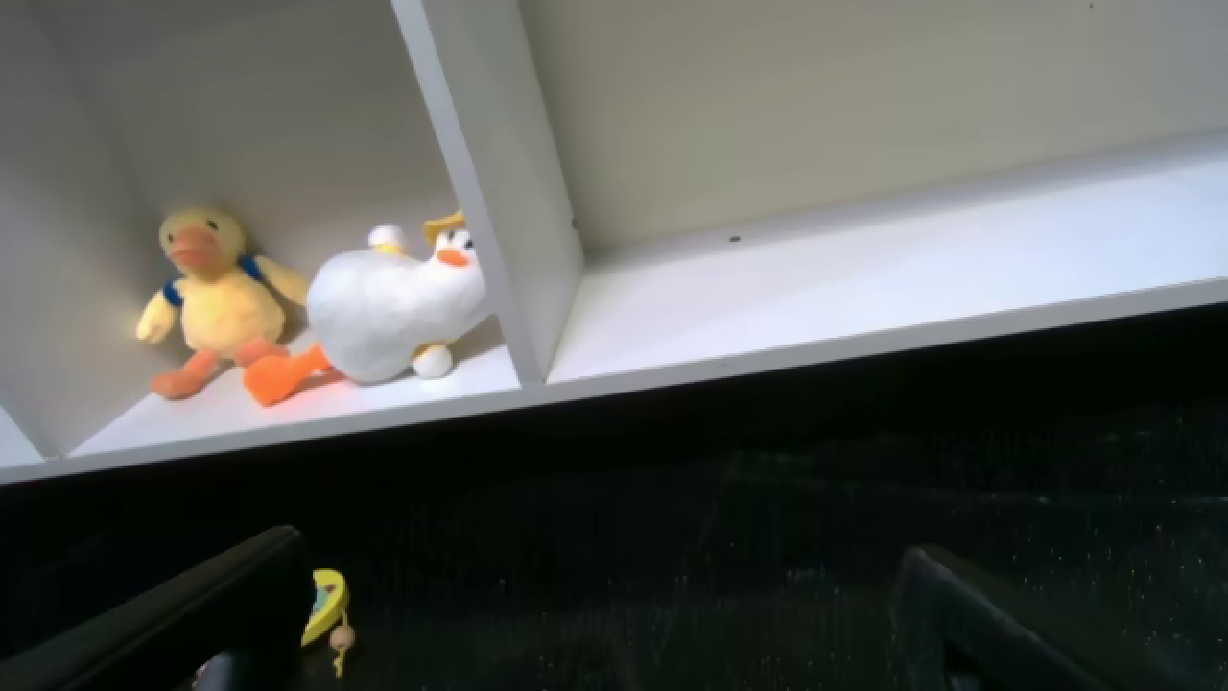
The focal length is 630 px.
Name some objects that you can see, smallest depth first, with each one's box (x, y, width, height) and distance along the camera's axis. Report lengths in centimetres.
- white duck plush toy: [244, 213, 245, 192], 34.2 cm
- yellow duck plush toy: [136, 209, 171, 190], 43.0 cm

